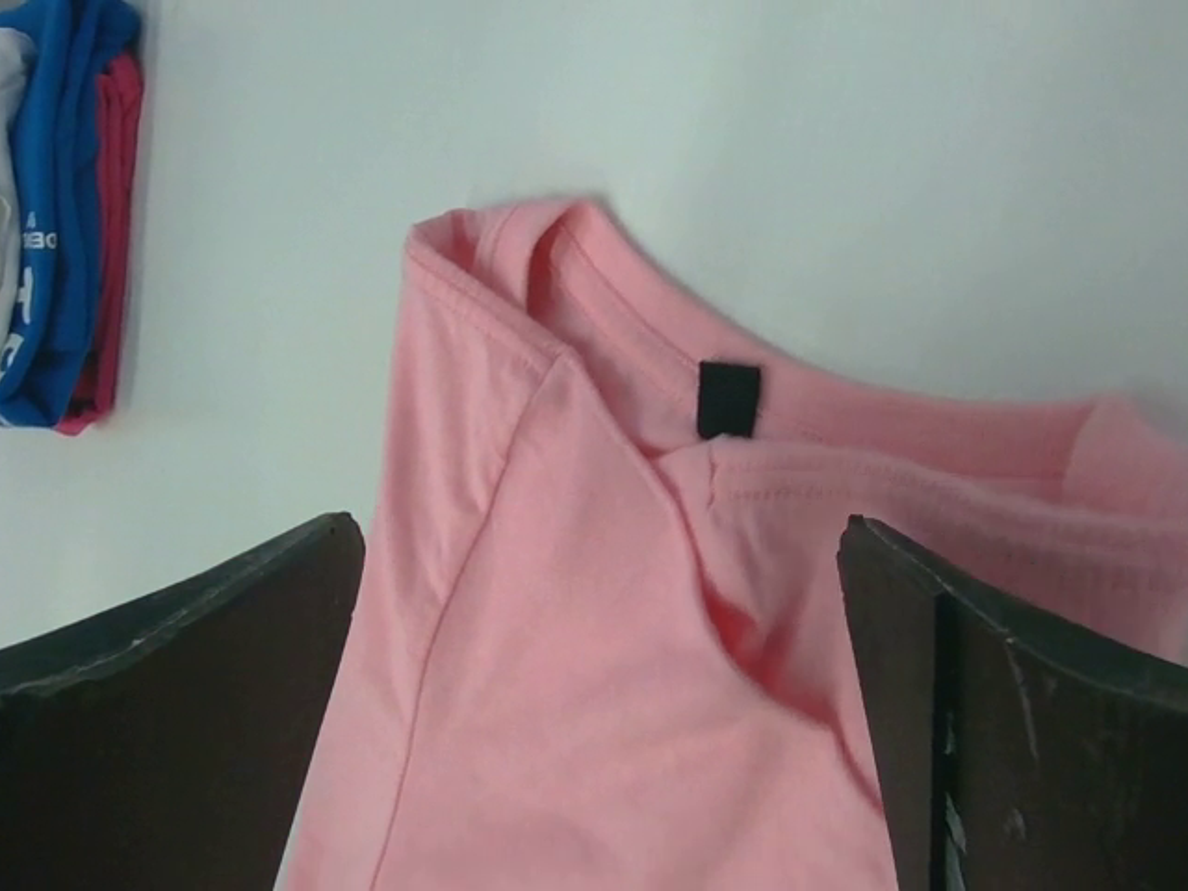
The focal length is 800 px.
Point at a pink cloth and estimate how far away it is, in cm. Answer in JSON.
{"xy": [117, 112], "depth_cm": 39.9}
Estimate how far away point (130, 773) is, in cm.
8.1
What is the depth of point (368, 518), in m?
0.284
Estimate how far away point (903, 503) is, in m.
0.163
